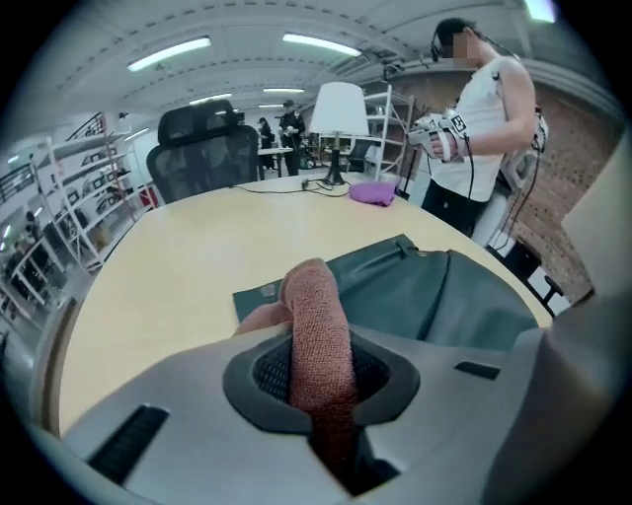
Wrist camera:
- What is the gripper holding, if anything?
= A reddish-brown, textured cloth
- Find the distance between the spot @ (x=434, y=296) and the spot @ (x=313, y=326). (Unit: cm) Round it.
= 16
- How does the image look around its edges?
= Dark, with fisheye distortion
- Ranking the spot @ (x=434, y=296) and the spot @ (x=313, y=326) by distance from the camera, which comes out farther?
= spot @ (x=434, y=296)
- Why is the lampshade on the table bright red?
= The lampshade on the table is actually white, not red.
